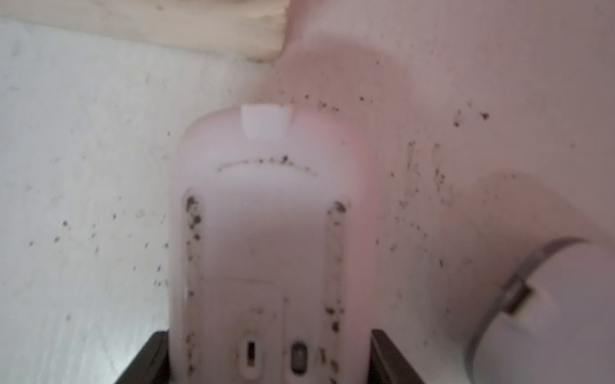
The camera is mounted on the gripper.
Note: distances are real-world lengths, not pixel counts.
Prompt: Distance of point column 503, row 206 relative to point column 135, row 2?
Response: 0.130 meters or so.

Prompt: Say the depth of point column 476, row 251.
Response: Maybe 0.112 meters.

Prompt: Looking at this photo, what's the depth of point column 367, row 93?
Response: I'd estimate 0.106 meters.

